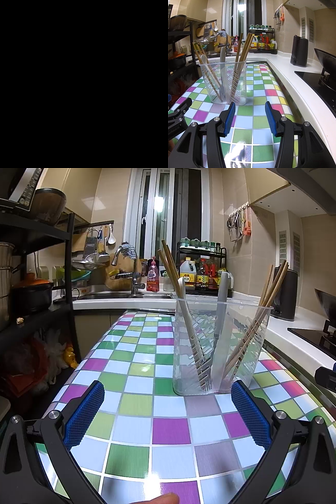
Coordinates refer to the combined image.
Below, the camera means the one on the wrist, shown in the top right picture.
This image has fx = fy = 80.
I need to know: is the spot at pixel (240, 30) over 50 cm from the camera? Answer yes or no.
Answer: yes
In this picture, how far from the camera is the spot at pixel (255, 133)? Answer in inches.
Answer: 7.1 in
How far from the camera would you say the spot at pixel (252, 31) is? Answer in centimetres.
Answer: 102.9 cm
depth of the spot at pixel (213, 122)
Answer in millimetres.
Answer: 67 mm
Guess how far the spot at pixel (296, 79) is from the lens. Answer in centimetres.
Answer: 34.1 cm
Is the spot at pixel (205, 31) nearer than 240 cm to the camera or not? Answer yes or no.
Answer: yes
